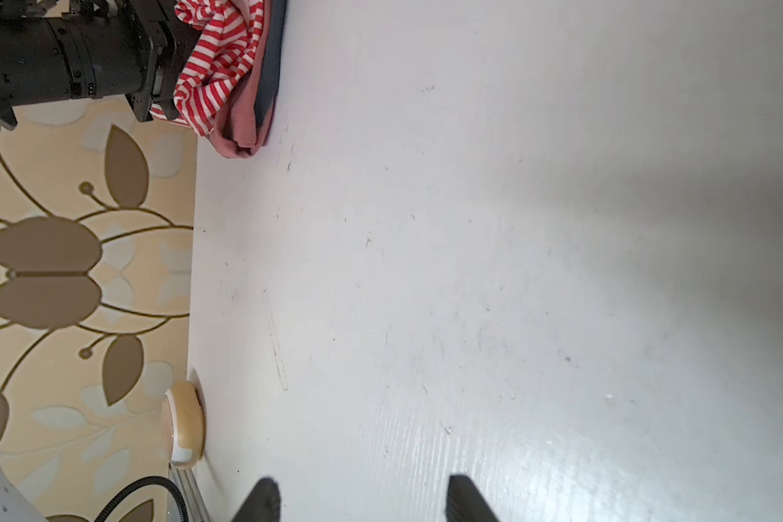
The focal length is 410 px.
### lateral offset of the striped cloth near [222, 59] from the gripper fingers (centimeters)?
11.8 cm left

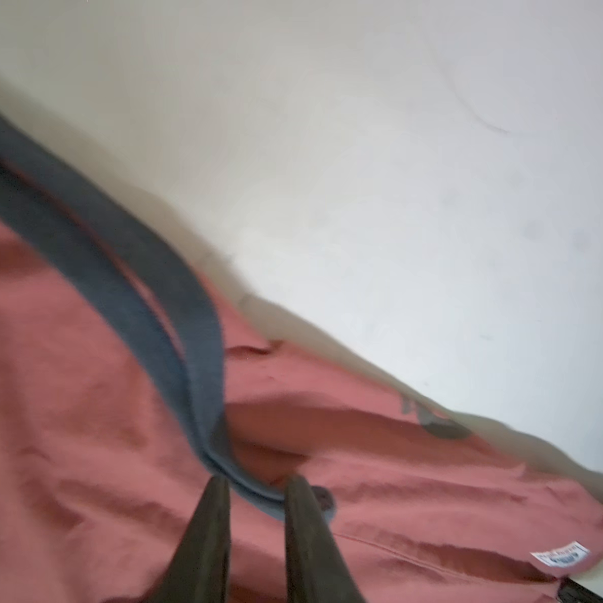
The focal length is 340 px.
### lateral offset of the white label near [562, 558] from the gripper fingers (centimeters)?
28.7 cm right

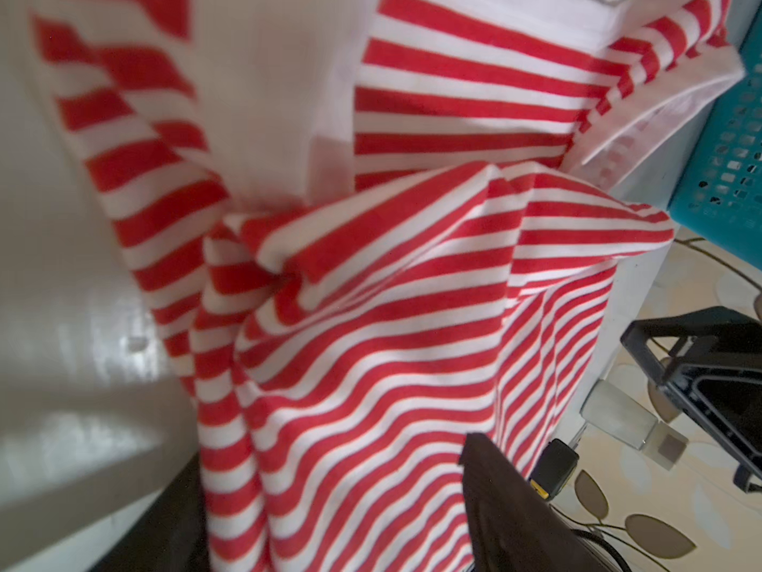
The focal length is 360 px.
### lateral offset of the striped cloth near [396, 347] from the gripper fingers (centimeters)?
1.2 cm right

